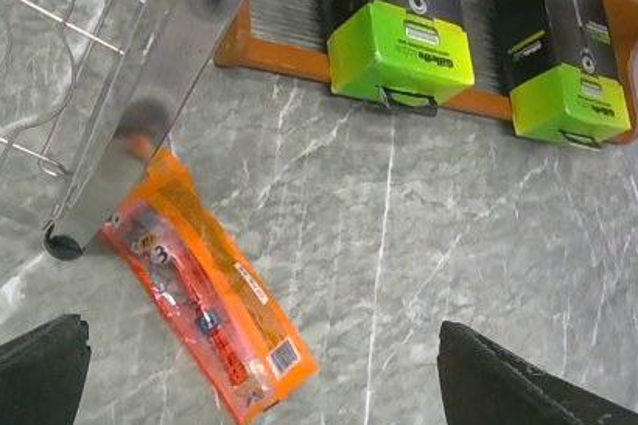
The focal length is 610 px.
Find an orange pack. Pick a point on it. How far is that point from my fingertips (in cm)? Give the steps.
Where the fingertips would meet: at (261, 333), depth: about 14.9 cm
Orange pack: at (196, 273), depth: about 38.0 cm
Ahead = object depth - fingertip depth = 38.0 - 14.9 = 23.1 cm
Right of the fingertips: about -4.9 cm
Down from the fingertips: about -1.0 cm
Distance = sqrt(ahead^2 + right^2 + down^2) = sqrt(23.1^2 + (-4.9)^2 + (-1.0)^2) = 23.6 cm
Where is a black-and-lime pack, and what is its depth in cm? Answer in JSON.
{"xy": [389, 0], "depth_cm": 43.5}
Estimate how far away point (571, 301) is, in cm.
59.9
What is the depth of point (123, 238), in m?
0.372
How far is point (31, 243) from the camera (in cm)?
35.5
